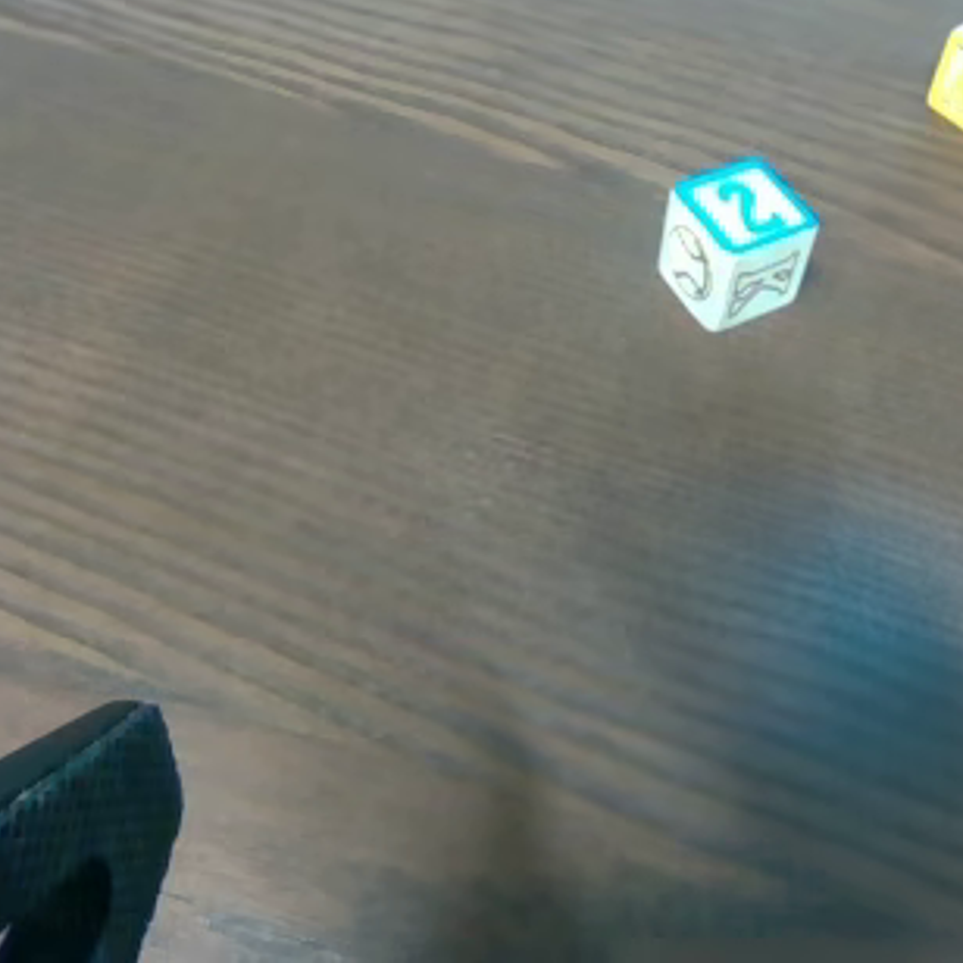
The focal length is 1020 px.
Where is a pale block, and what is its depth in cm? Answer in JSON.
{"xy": [739, 229], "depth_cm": 25.8}
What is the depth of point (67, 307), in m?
0.261
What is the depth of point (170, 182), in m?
0.292
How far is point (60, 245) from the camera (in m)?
0.274
